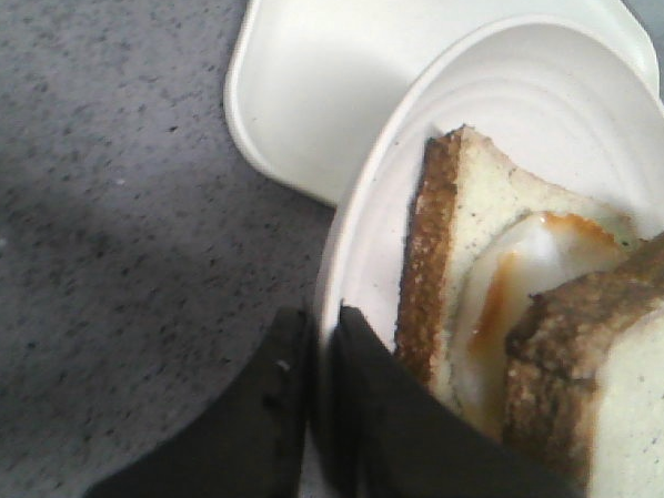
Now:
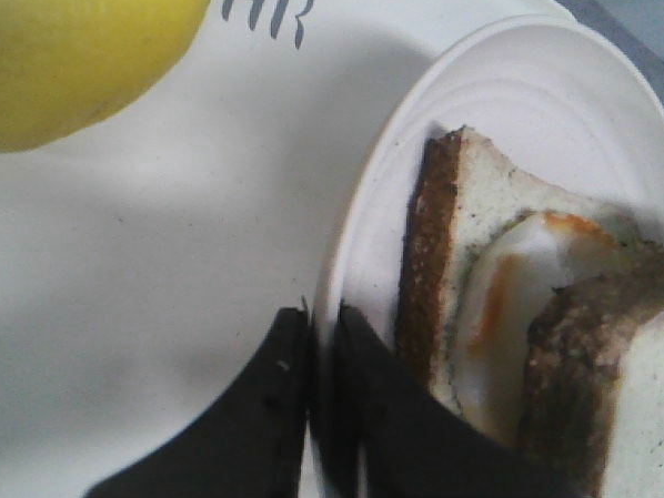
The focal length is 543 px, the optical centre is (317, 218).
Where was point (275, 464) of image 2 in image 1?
on the gripper
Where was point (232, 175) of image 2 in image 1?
[416, 33]
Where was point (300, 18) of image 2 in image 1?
out of view
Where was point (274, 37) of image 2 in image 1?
out of view
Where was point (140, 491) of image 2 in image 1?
on the gripper
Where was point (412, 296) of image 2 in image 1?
moved
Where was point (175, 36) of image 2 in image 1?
out of view
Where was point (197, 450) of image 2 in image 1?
on the gripper
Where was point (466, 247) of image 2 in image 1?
moved
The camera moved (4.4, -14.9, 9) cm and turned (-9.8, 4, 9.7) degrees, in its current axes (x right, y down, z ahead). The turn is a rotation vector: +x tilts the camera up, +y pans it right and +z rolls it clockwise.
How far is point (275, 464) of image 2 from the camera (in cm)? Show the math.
Match in image 1: it moves with the camera, so can't triangulate
Depth ≈ 6.4 cm
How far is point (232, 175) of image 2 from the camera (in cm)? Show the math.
Match in image 1: (416, 33)
Lens distortion: small
With the camera's turn undone = (416, 33) rotated by (9.8, -4, -9.7) degrees = (341, -88)
Disparity in y = -88 − 175 = -263 px
Pixels from centre = -88 − 218 = -306 px
Depth = (focal length × move down − pixels from centre × move ahead) ÷ disparity = (543 × (-14.9) − (-306) × 9) ÷ (-263) = (-8090.7 − (-2754)) ÷ (-263) = -5336.7 ÷ (-263) = 20.3 cm
